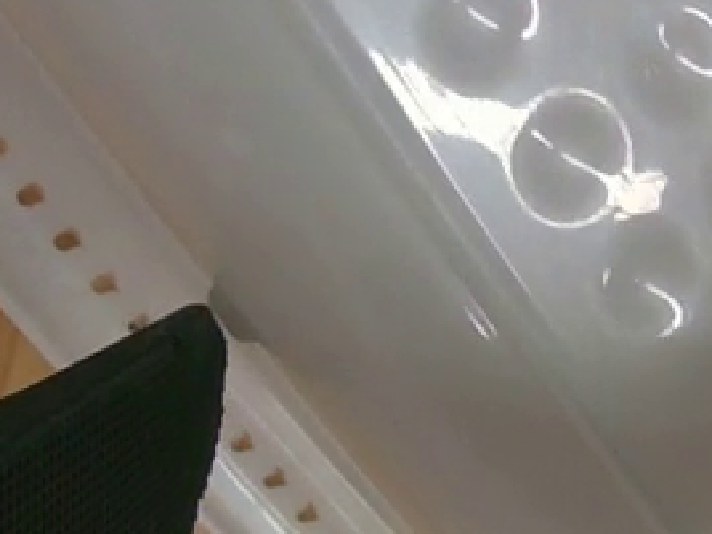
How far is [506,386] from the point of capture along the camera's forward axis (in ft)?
0.458

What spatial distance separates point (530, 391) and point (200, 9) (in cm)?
5.8

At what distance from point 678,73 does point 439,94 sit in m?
0.033

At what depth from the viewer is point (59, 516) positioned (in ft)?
0.363

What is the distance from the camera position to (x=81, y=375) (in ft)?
0.402

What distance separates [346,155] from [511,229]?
22 millimetres

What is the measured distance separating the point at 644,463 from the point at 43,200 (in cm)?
15.2

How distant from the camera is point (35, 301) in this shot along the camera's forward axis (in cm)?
25.2

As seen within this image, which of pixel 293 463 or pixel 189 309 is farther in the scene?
pixel 293 463

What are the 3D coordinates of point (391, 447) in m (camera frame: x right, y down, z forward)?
(0.005, 0.023, 0.150)

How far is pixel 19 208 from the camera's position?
24.9cm

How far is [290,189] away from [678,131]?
0.049 meters

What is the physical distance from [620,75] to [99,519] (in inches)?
3.04

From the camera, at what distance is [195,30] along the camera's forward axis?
129 mm

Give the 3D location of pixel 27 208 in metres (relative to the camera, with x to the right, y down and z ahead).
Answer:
(-0.065, -0.013, 0.250)

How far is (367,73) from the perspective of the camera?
130mm

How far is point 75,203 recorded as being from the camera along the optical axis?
252 mm

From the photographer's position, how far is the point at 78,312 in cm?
25.4

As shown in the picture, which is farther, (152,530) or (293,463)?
(293,463)

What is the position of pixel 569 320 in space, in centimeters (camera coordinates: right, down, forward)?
(2.6, 0.6, 13.9)
